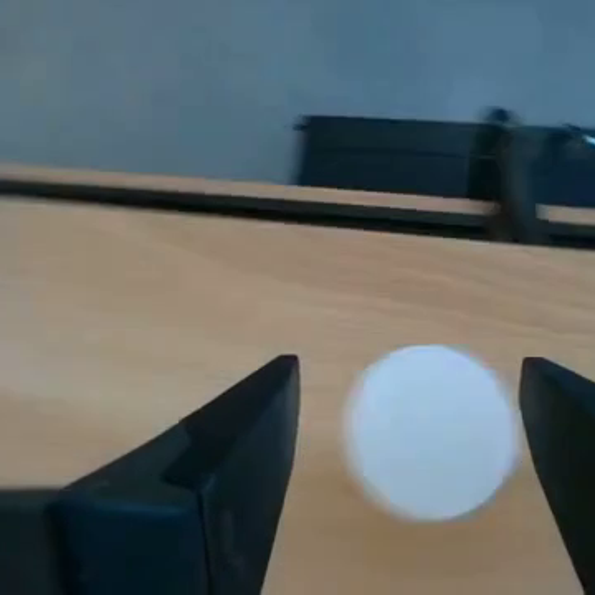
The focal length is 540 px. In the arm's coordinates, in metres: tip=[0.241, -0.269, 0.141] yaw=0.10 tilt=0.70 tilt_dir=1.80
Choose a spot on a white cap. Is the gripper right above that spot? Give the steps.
White cap: pixel (432, 422)
Going straight down, the gripper lands at: (418, 408)
Offset right in the image ≈ 0.004 m
Offset up in the image ≈ -0.003 m
Image right, in the arm's axes = (cos(yaw), sin(yaw)) = (cos(0.10), sin(0.10)) = (0.995, 0.100)
Image up, in the arm's axes = (-sin(yaw), cos(yaw)) = (-0.100, 0.995)
Move = offset right · image right + offset up · image up = 0.004 · (0.995, 0.100) + (-0.003) · (-0.100, 0.995) = (0.004, -0.003) m
Target = tip + move = (0.241, -0.269) + (0.004, -0.003) = (0.245, -0.272) m
Length of the move = √(0.004² + (-0.003)²) = 0.005 m
Lined up (within 0.02 m)? 0.005 < 0.02, so yes
